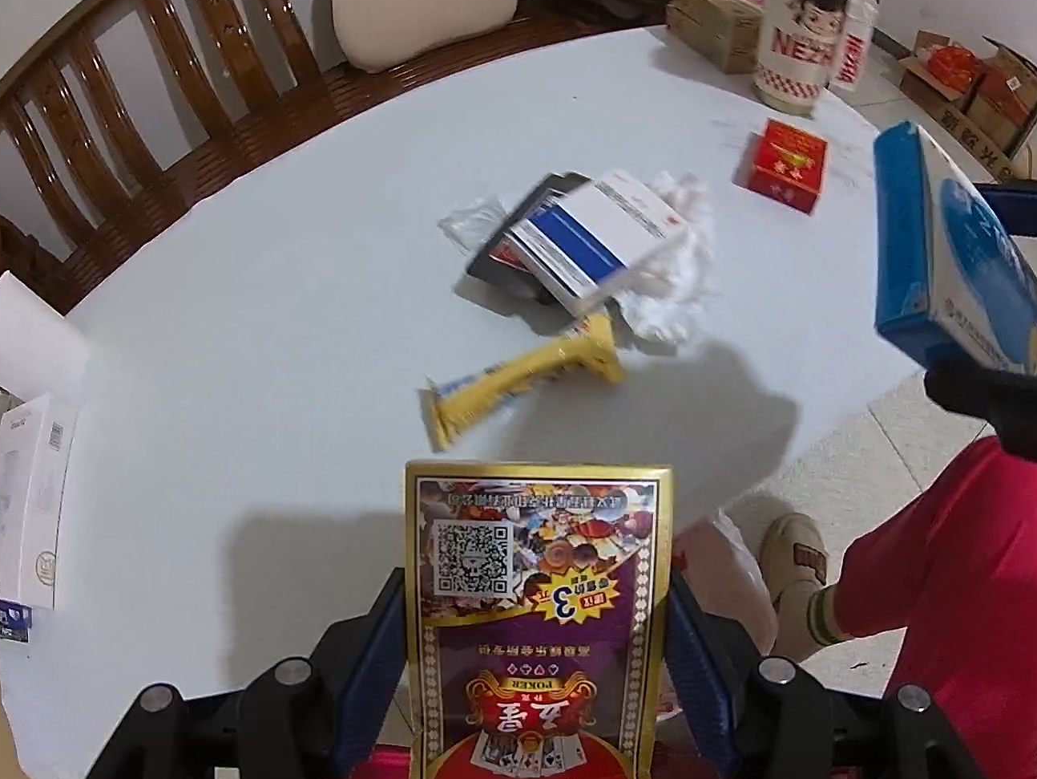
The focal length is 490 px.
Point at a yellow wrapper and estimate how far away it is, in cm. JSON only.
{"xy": [519, 385], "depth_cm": 25.0}
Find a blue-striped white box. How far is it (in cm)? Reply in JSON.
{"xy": [591, 237], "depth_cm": 24.5}
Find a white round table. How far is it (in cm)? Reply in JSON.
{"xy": [283, 297], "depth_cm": 31.4}
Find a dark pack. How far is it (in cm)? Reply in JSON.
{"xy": [507, 265], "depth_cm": 26.9}
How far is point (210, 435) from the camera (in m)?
0.282
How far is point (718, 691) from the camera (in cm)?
7.2
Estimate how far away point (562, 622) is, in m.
0.103
